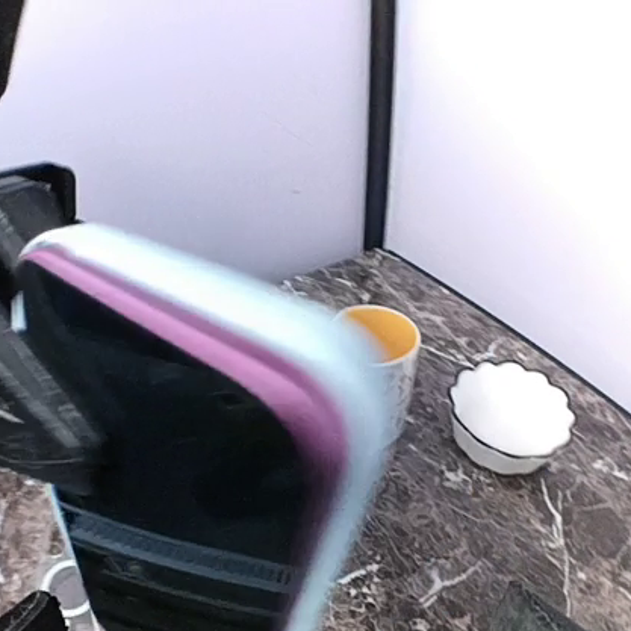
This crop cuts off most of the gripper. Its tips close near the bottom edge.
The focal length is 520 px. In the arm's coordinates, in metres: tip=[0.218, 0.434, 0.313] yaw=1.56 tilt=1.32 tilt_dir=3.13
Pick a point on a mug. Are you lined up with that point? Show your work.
Mug: pixel (395, 336)
Where the gripper would land if lowered vertically: (281, 627)
Error right in the picture ≈ 0.108 m
Error up in the picture ≈ 0.359 m
Picture right, in the arm's axes = (cos(yaw), sin(yaw)) = (cos(1.56), sin(1.56)) = (0.011, 1.000)
Picture up, in the arm's axes = (-sin(yaw), cos(yaw)) = (-1.000, 0.011)
Move = error right × picture right + error up × picture up = 0.108 × (0.011, 1.000) + 0.359 × (-1.000, 0.011) = (-0.358, 0.112) m
New position = tip + move = (0.218, 0.434) + (-0.358, 0.112) = (-0.140, 0.546) m
Distance to move = √((-0.358)² + 0.112²) = 0.375 m
Lined up (within 0.02 m)? 0.375 ≥ 0.02, so no
